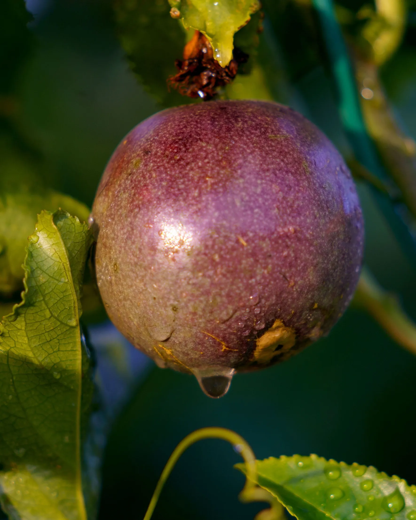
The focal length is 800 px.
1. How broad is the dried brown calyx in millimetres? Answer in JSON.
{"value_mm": 12}
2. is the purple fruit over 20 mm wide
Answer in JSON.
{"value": true}
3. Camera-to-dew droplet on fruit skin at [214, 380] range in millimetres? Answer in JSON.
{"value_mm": 150}
